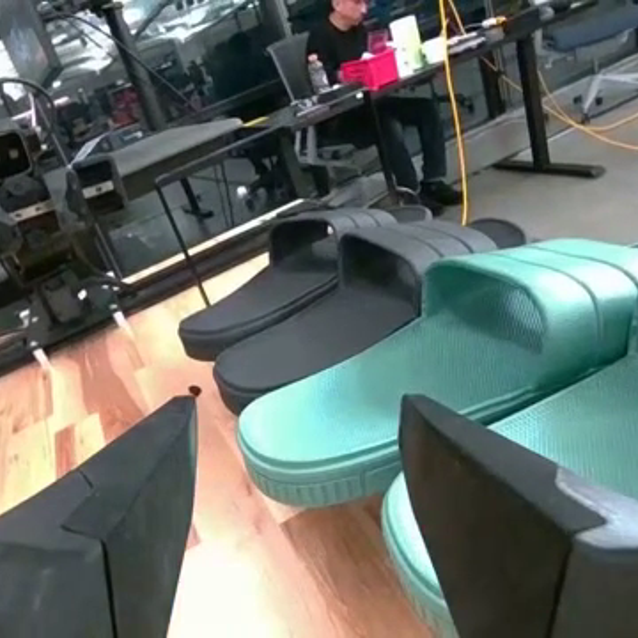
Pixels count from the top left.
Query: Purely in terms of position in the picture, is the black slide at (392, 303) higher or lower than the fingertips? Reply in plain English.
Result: In the picture, the black slide at (392, 303) appears higher than the fingertips.
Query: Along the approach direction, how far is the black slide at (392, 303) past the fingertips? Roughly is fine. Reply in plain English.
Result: Looking down the gripper's axis, the fingertips are behind the black slide at (392, 303) by 25 cm.
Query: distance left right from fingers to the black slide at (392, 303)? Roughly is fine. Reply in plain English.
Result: The left/right displacement of the black slide at (392, 303) relative to the tool tip is 8 cm to the right.
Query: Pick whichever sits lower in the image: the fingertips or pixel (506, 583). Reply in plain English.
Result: Pixel (506, 583) is lower in the image.
